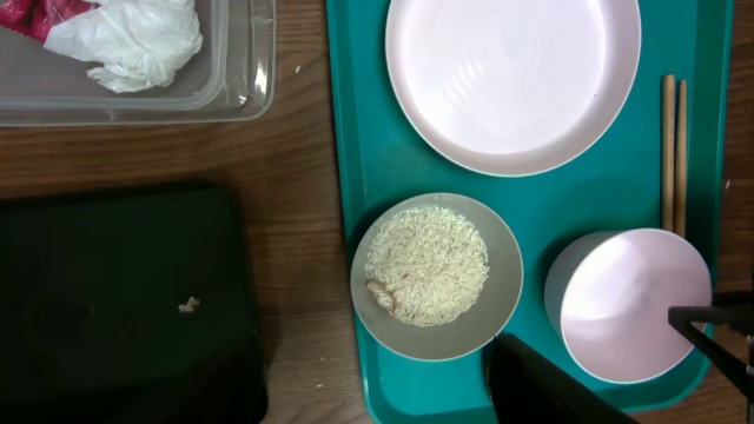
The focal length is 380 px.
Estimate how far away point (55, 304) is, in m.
0.285
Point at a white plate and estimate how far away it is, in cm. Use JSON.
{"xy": [511, 70], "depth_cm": 28.9}
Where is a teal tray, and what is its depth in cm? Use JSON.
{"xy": [597, 194], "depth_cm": 31.2}
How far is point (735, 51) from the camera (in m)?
0.307
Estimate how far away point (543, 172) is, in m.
0.287
